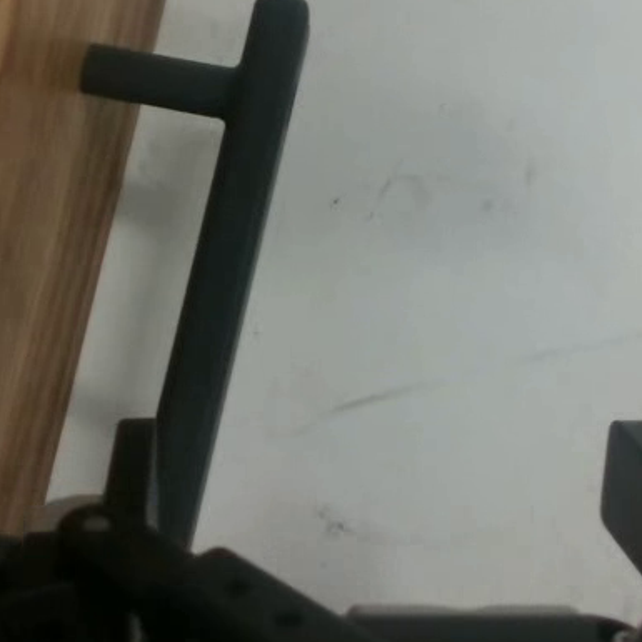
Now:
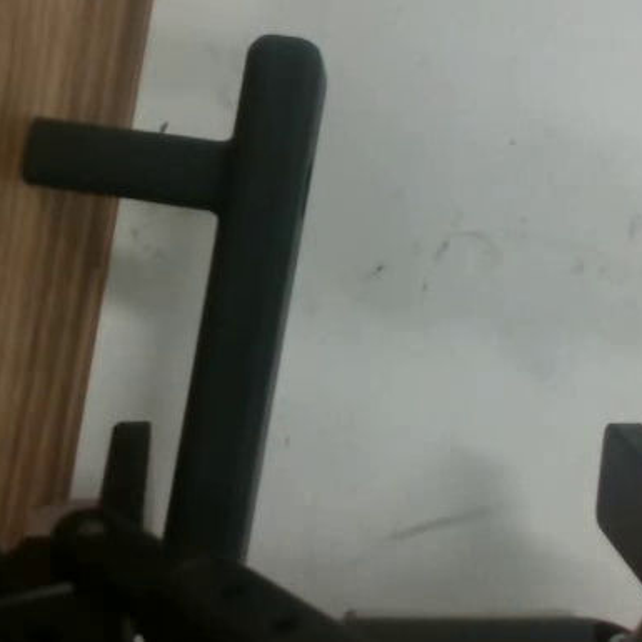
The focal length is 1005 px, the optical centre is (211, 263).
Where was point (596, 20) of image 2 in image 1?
[508, 22]
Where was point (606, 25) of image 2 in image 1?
[516, 26]
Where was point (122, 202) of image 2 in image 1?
[136, 136]
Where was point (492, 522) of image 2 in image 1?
[413, 399]
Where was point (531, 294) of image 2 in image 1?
[451, 225]
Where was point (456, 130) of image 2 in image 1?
[400, 98]
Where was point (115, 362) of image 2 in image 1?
[121, 267]
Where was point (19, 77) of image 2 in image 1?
[86, 7]
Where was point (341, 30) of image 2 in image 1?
[316, 17]
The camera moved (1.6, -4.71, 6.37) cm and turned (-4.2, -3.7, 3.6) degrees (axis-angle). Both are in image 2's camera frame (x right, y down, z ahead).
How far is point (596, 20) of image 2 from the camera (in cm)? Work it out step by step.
Same point in image 1: (508, 22)
Lens distortion: small
Corrected for the turn = (508, 22) rotated by (4.2, 3.7, -3.6) degrees = (568, -85)
Shift in y = -85 − 20 = -105 px
Pixels from centre = -85 − 263 = -348 px
Depth = (focal length × move down − pixels from centre × move ahead) / shift = (1005 × (-4.71) − (-348) × 6.37) / (-105) = (-4733.55 − (-2216.76)) / (-105) = -2516.79 / (-105) = 24.0 cm
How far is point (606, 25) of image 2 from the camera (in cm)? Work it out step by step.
Same point in image 1: (516, 26)
Lens distortion: small
Corrected for the turn = (516, 26) rotated by (4.2, 3.7, -3.6) degrees = (577, -81)
Shift in y = -81 − 25 = -106 px
Pixels from centre = -81 − 263 = -344 px
Depth = (focal length × move down − pixels from centre × move ahead) / shift = (1005 × (-4.71) − (-344) × 6.37) / (-106) = (-4733.55 − (-2191.28)) / (-106) = -2542.27 / (-106) = 24.0 cm
